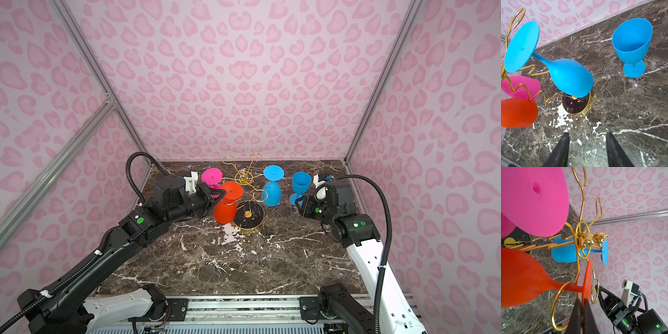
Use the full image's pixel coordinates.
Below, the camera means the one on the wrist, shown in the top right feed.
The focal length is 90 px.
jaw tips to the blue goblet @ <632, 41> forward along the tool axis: 9.1 inches
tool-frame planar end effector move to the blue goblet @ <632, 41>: right by 5.4 inches, up by 2.6 inches
